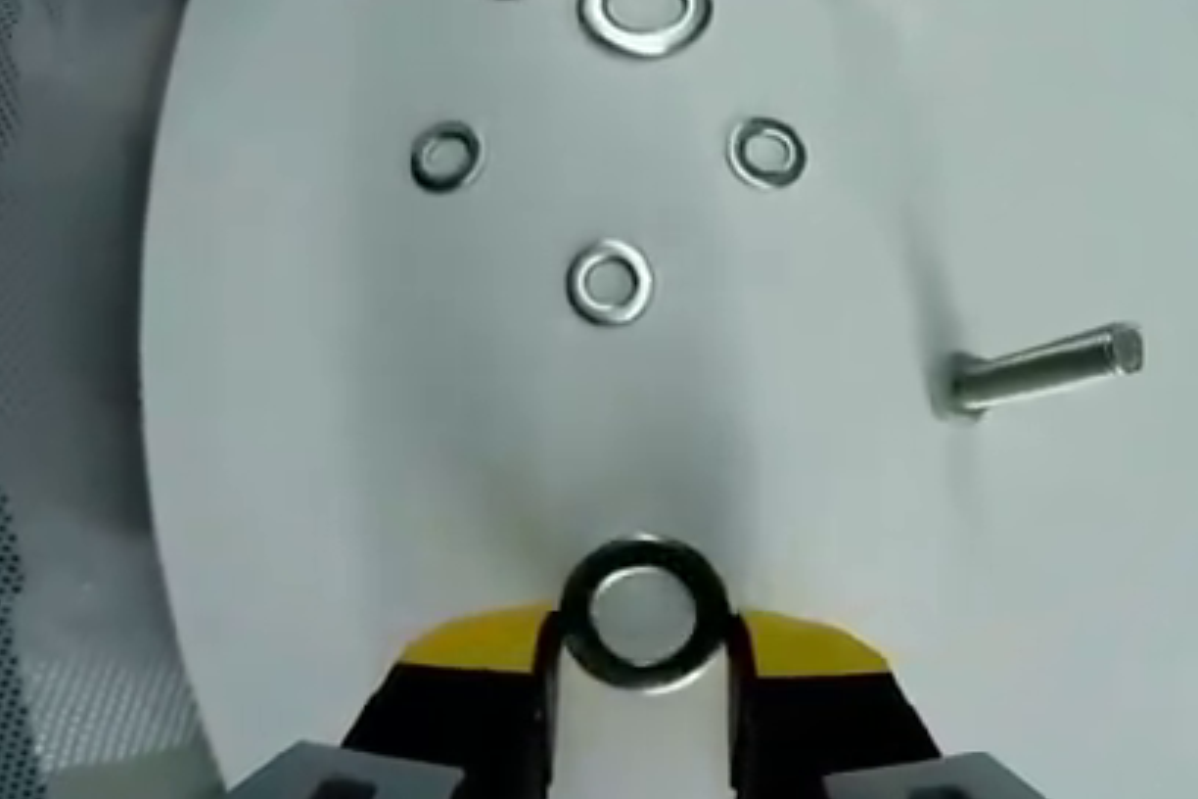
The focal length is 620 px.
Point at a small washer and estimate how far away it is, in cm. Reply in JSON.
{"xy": [609, 254], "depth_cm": 14.1}
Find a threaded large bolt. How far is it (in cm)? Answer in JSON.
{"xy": [1111, 351], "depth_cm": 7.6}
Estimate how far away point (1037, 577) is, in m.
0.124
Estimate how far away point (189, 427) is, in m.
0.138
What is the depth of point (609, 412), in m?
0.135
